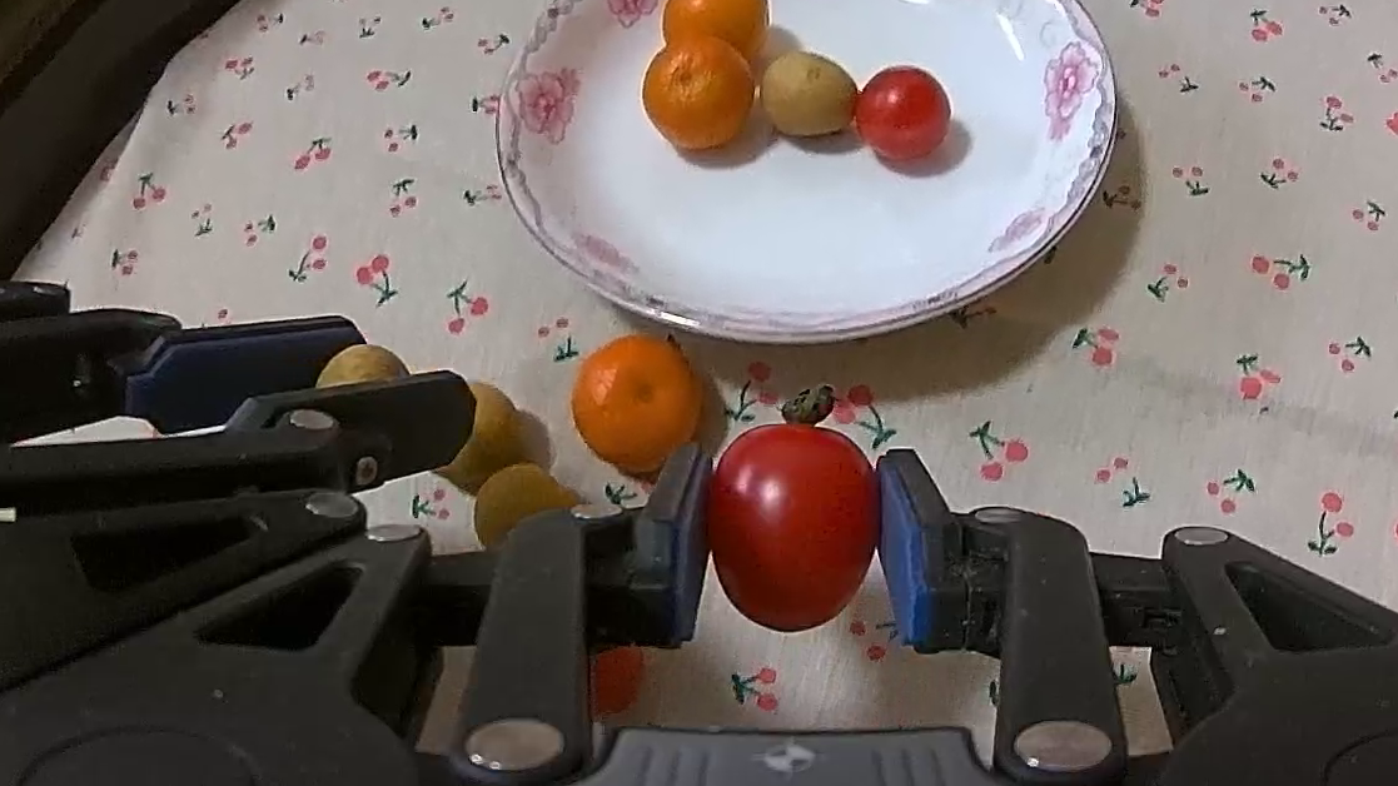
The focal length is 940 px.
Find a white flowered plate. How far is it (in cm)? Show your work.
Position in the image: (780, 260)
Endpoints: (499, 132), (1117, 108)
Size in pixels = sqrt((1117 - 499)^2 + (132 - 108)^2) = 618 px
Actual size ≈ 18.2 cm
Distance from the camera = focal length * actual size / size in pixels = 940 * 18.2 / 618 = 27.7 cm
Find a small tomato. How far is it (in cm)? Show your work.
Position in the image: (905, 113)
Endpoints: (868, 83), (939, 148)
Size in pixels = sqrt((939 - 868)^2 + (148 - 83)^2) = 96 px
Actual size ≈ 2.9 cm
Distance from the camera = focal length * actual size / size in pixels = 940 * 2.9 / 96 = 28.4 cm
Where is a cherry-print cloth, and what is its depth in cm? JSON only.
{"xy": [1343, 198], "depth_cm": 26.7}
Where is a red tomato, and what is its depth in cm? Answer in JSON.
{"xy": [795, 526], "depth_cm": 12.9}
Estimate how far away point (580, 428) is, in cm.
23.2
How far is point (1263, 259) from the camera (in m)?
0.258
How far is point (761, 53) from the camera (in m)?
0.316
